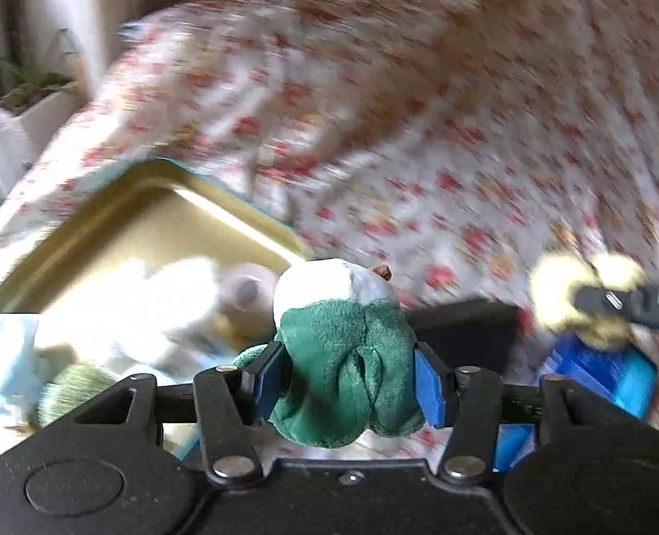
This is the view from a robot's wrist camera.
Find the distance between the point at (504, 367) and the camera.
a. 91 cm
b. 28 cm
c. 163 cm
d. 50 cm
b

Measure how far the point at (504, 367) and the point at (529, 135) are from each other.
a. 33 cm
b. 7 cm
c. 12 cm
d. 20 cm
a

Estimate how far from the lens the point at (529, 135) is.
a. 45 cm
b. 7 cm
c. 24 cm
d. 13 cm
a

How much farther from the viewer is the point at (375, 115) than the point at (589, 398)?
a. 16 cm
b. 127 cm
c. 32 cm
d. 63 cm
c

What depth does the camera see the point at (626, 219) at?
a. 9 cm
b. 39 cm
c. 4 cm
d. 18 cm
b

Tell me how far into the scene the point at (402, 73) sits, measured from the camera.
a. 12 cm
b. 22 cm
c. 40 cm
c

